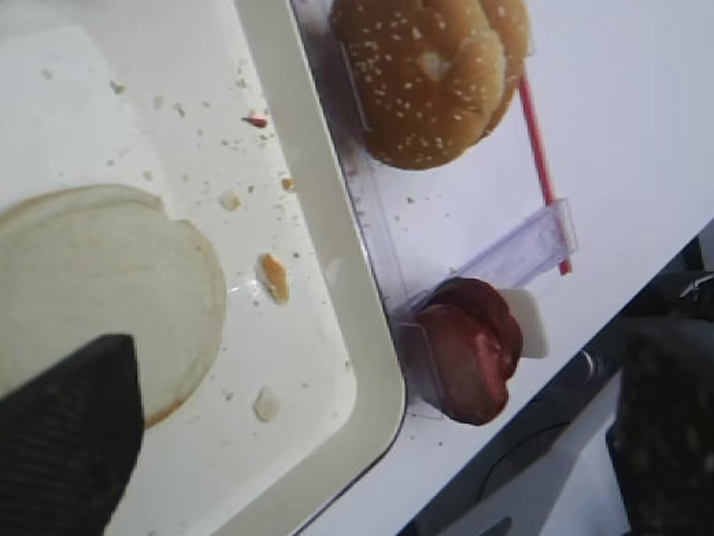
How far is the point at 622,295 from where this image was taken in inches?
19.50

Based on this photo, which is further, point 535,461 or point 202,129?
point 535,461

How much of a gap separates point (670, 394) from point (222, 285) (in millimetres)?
187

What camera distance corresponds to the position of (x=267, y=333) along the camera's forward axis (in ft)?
0.95

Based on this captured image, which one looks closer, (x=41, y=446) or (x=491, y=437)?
(x=41, y=446)

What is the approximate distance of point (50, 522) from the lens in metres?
0.10

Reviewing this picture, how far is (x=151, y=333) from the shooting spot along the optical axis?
255 millimetres

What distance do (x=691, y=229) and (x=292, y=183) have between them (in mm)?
417

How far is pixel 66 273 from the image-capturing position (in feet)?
0.77

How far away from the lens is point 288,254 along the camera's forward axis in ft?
0.97

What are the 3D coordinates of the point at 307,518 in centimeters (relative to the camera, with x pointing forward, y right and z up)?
(28.1, -2.0, -10.1)

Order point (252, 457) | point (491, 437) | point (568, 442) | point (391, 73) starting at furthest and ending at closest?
point (568, 442) > point (491, 437) > point (252, 457) > point (391, 73)

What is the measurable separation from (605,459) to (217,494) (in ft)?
0.87

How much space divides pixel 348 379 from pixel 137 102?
156mm

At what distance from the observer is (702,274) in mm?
1130

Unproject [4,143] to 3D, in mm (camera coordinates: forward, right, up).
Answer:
(221, -114, 41)

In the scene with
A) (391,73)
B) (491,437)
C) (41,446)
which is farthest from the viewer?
(491,437)

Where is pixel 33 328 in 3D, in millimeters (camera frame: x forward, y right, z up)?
(230, -107, -20)

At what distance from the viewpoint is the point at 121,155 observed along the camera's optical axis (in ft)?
0.81

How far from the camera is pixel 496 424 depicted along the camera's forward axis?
1.311 feet

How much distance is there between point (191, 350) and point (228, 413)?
0.137ft

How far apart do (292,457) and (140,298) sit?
0.10 meters
